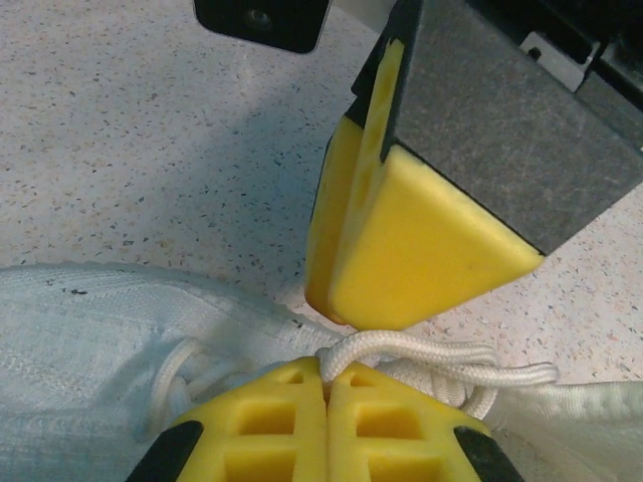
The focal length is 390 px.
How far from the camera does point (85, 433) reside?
0.109 m

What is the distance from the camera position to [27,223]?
0.588 ft

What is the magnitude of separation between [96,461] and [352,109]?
12.7 cm

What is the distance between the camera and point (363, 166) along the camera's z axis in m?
0.087

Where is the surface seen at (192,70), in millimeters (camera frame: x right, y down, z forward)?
(-94, -123, 283)

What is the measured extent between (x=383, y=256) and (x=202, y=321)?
8.6 cm

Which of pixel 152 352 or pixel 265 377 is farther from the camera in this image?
pixel 152 352

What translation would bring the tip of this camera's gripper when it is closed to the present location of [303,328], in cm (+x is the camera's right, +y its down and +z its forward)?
(-0.8, -0.1, 5.3)

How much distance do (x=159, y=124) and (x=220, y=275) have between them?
0.384ft

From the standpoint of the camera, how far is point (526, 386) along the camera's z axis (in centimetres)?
9.4

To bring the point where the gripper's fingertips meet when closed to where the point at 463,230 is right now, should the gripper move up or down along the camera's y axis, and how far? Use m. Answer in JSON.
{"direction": "up", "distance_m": 0.036}

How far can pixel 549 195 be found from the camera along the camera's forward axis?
2.76 inches

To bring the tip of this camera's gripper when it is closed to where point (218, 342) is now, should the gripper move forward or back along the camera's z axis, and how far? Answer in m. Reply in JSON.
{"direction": "forward", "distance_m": 0.041}

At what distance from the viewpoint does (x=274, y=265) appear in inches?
7.61

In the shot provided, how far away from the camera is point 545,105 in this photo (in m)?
0.071

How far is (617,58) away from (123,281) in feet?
0.517

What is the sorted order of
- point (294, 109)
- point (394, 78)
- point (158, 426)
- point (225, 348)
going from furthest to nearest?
point (294, 109) → point (225, 348) → point (158, 426) → point (394, 78)

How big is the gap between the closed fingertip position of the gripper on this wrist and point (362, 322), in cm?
2.0

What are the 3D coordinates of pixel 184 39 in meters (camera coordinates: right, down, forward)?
(-0.108, -0.159, 0.306)

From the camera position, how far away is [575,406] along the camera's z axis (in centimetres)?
9.3

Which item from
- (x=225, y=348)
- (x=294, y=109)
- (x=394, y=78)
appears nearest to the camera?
(x=394, y=78)

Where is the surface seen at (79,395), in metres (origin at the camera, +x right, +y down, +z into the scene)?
(-0.074, 0.047, 0.118)

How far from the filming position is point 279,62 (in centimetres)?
31.4

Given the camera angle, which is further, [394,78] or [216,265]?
[216,265]

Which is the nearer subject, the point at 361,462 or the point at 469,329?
the point at 361,462

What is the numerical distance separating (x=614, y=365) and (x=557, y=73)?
0.605ft

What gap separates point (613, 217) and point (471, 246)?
28.0 centimetres
